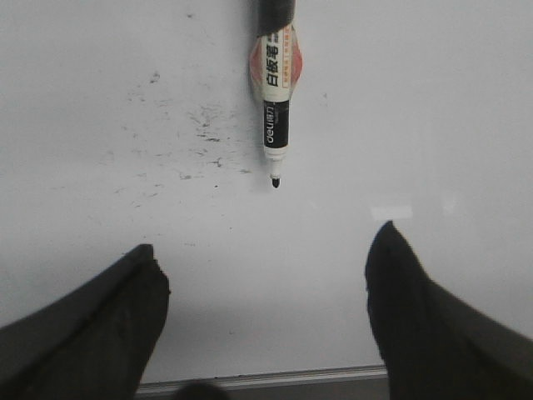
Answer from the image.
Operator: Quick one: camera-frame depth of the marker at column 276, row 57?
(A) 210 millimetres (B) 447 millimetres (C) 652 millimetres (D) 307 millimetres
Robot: A
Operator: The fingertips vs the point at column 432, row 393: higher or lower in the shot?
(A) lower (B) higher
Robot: B
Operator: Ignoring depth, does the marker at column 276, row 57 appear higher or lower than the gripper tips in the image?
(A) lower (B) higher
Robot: B
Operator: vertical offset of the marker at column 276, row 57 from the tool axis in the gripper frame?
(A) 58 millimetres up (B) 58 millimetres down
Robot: A
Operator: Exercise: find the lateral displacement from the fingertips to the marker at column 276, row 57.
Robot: 7 millimetres right
